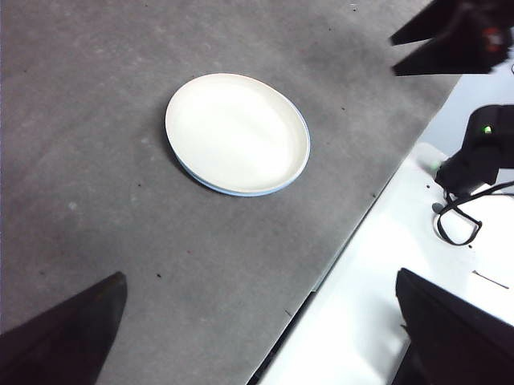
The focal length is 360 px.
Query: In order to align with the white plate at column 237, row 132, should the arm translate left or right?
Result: left
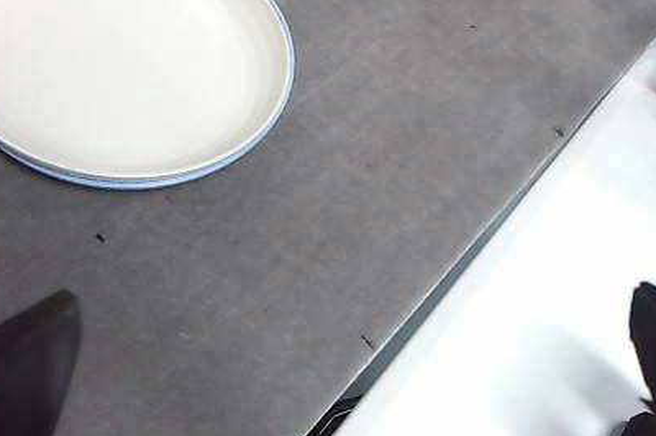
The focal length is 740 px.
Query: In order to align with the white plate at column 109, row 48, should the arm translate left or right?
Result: left
